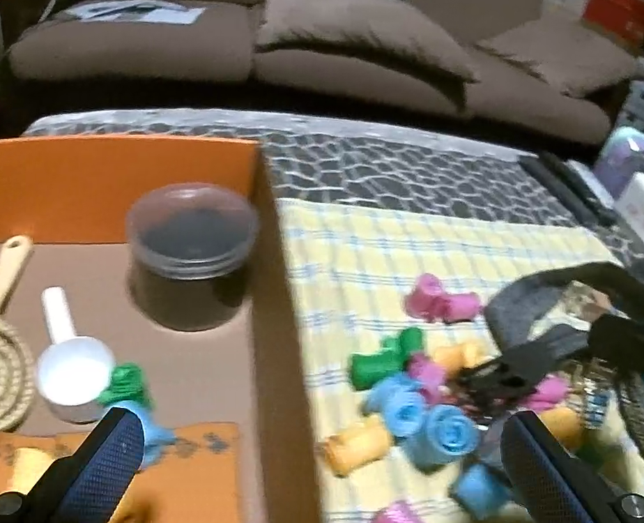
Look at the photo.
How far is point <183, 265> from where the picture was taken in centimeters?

23.6 centimeters

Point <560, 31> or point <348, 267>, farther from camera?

point <560, 31>

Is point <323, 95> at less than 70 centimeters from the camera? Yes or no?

no

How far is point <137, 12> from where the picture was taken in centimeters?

90.0 centimeters

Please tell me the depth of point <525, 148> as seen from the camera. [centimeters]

122.2 centimeters

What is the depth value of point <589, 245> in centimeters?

48.7 centimeters

